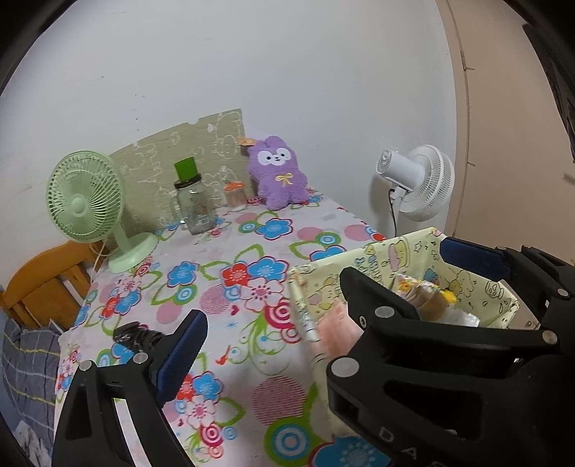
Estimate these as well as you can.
Operator: depth from camera for the surface at (x=297, y=405)
Answer in metres.
Robot: Approximately 0.191 m.
Operator: The surface at (x=242, y=124) — depth (metres)?
Robot: Approximately 0.563 m.
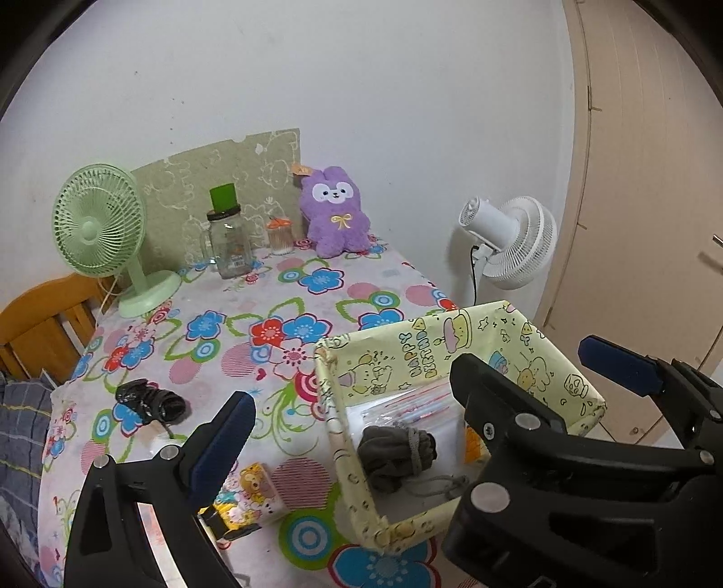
Operator: depth from camera for the surface at (x=507, y=404)
Answer in metres.
Robot: Approximately 0.070 m.
Operator: The surface at (x=513, y=142) — depth (metres)?
Robot: Approximately 0.709 m.
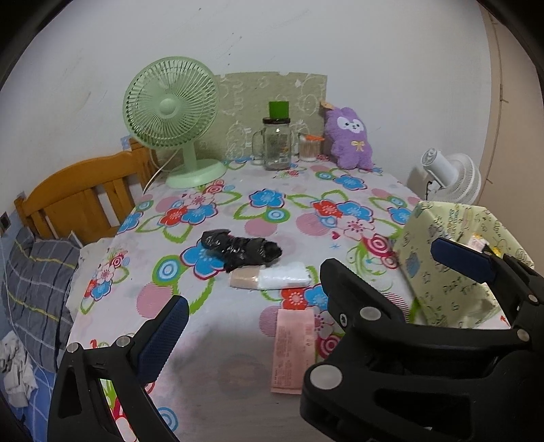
Operator: depth from camera for the surface at (x=239, y=255)
Answer in metres.
Robot: Approximately 0.264 m.
Operator: The surface at (x=384, y=192) — depth (metres)?
Robot: Approximately 0.453 m.
